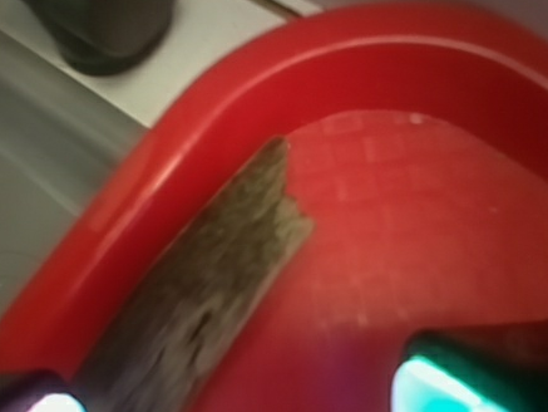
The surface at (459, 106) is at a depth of 90 mm.
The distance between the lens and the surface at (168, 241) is 78 mm.
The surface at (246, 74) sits 82 mm from the camera.
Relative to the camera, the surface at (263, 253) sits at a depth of 74 mm.
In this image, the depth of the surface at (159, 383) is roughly 67 mm.
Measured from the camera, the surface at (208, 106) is 80 mm away.
